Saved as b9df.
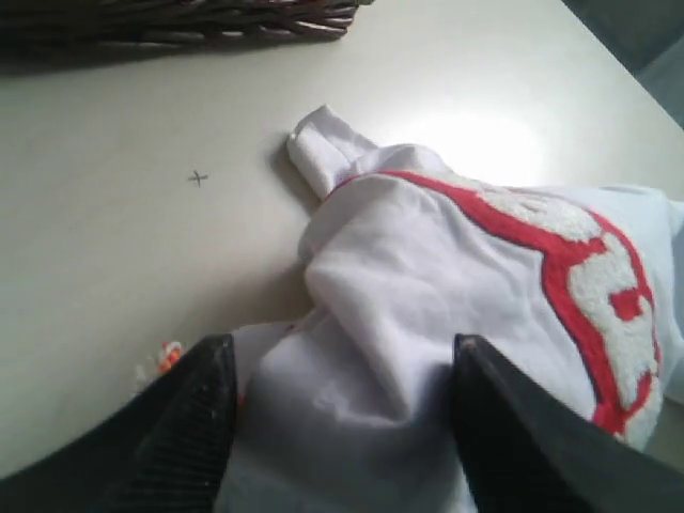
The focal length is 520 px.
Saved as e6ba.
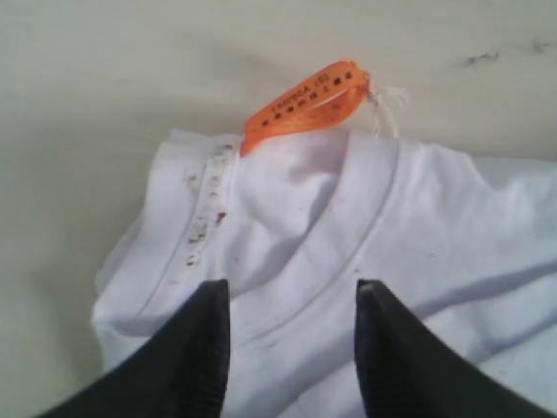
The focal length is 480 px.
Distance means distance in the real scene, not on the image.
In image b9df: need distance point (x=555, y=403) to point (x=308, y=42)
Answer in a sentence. distance from point (x=555, y=403) to point (x=308, y=42) is roughly 29.2 centimetres
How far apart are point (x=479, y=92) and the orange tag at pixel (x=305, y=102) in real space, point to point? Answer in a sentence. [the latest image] The vector from point (x=479, y=92) to the orange tag at pixel (x=305, y=102) has a length of 8.6 centimetres.
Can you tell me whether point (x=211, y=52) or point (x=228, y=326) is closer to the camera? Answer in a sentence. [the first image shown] From the camera's viewpoint, the closer of point (x=211, y=52) and point (x=228, y=326) is point (x=228, y=326).
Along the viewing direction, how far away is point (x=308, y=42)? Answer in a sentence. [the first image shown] Point (x=308, y=42) sits 33.3 centimetres from the camera.
